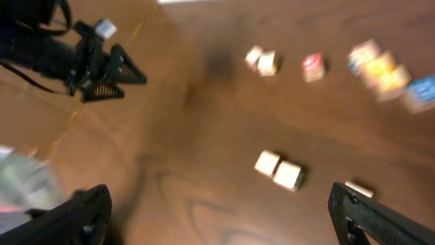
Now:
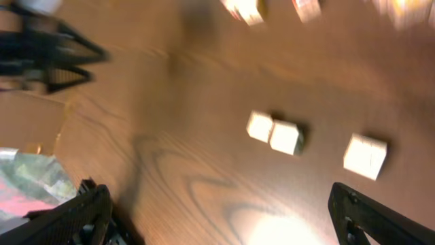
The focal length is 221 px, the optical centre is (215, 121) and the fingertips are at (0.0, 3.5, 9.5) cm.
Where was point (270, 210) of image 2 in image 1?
[266, 239]
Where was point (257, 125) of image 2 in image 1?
[264, 160]
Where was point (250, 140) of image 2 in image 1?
[254, 173]
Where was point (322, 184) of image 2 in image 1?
[317, 219]
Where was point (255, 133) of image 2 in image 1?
[260, 166]
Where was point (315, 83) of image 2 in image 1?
[314, 133]
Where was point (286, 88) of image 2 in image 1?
[290, 133]
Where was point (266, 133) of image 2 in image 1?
[272, 168]
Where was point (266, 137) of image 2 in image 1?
[270, 172]
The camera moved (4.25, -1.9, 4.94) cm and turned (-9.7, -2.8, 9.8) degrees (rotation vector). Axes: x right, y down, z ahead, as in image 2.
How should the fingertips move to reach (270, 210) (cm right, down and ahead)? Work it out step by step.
In image 1: (266, 239)
Lens distortion: small
Corrected for the turn = (266, 239) rotated by (9.7, 2.8, -9.8) degrees = (289, 186)
Parallax in y = 186 - 210 = -24 px
Pixels from centre = 186 - 121 = 65 px
Depth = (focal length * move down - pixels from centre * move ahead) / parallax = (221 * (-1.9) - 65 * 4.94) / (-24) = (-419.9 - 321.1) / (-24) = -741 / (-24) = 30.9 cm
Right of the camera = (x - centre x) * depth / focal length = (270 - 215) * 30.9 / 221 = 7.7 cm
Down from the camera = (y - centre y) * depth / focal length = (210 - 121) * 30.9 / 221 = 12.4 cm
From the fingertips = (right, down, depth) - fingertips = (7.7, 12.4, 30.9) - (0.0, 3.5, 9.5) = (7.7, 8.9, 21.4) cm
Between the fingers? no
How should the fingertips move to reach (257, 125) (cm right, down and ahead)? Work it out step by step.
In image 1: (264, 160)
Lens distortion: small
Corrected for the turn = (264, 160) rotated by (9.7, 2.8, -9.8) degrees = (278, 113)
Parallax in x = 278 - 257 = 21 px
Pixels from centre = 278 - 215 = 63 px
Depth = (focal length * move right - pixels from centre * move ahead) / parallax = (221 * 4.25 - 63 * 4.94) / 21 = (939.25 - 311.22) / 21 = 628.03 / 21 = 29.9 cm
Right of the camera = (x - centre x) * depth / focal length = (257 - 215) * 29.9 / 221 = 5.7 cm
Down from the camera = (y - centre y) * depth / focal length = (125 - 121) * 29.9 / 221 = 0.5 cm
From the fingertips = (right, down, depth) - fingertips = (5.7, 0.5, 29.9) - (0.0, 3.5, 9.5) = (5.7, -3.0, 20.4) cm
Between the fingers? no
